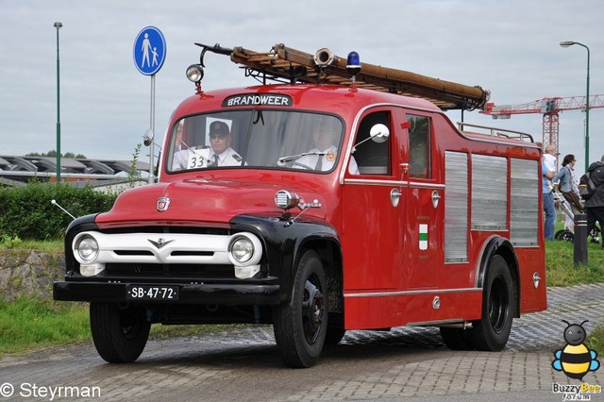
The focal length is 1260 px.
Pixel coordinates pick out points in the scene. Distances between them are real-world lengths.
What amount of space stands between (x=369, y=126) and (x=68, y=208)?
744cm

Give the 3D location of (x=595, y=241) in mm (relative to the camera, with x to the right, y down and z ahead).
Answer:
(6543, 896, 28156)

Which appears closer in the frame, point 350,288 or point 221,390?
point 221,390

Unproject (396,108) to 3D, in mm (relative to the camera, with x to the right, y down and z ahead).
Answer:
(890, -872, 11828)

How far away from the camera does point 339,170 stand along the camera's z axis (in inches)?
430

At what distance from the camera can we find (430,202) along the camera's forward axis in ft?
39.8

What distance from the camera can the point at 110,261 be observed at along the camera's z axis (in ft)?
32.5

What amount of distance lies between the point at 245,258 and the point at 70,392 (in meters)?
1.64

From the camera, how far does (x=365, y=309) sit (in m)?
10.8

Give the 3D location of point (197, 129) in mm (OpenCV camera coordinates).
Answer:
(-970, -663, 11734)

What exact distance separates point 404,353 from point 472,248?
144 centimetres

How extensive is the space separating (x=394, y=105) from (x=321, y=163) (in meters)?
1.23

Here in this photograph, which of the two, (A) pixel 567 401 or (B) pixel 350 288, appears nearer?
(A) pixel 567 401

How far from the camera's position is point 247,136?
11266mm

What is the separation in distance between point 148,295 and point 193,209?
0.75m

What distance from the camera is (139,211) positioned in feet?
32.5

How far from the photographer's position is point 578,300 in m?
19.0

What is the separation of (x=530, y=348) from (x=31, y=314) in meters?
5.64

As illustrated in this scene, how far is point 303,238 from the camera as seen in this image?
976 centimetres

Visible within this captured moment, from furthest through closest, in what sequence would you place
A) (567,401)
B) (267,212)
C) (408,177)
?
(408,177), (267,212), (567,401)

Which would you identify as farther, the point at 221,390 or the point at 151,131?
the point at 151,131

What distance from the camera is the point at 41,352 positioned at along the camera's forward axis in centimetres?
1252

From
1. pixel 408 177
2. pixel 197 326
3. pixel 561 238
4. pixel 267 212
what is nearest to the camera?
pixel 267 212
